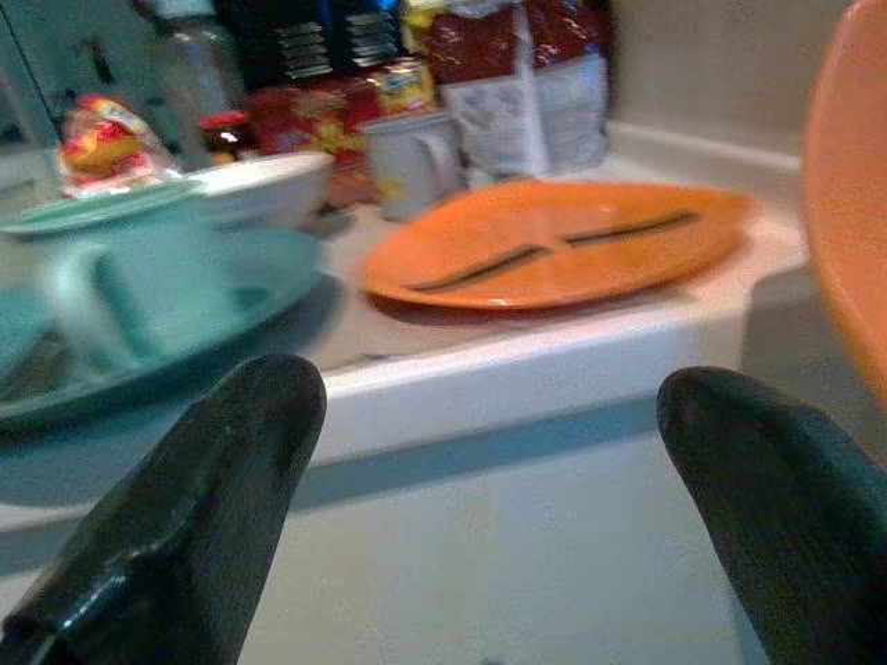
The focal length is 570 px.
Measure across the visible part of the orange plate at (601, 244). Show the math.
Real size ≈ 20.9 cm
Edges: (381, 244), (735, 244)
Size in pixels = 735 − 381 = 354 px
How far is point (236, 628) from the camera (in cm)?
7.1
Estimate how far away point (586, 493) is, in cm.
29.8
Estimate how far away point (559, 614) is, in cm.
34.5
